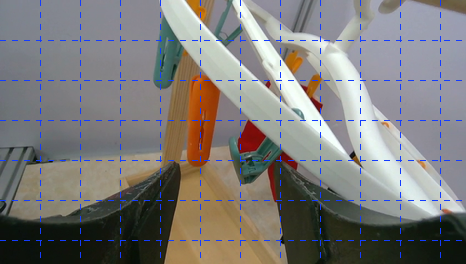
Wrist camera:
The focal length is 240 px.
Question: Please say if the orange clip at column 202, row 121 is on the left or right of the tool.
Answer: I'm going with left.

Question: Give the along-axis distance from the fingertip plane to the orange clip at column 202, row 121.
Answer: About 1.0 in.

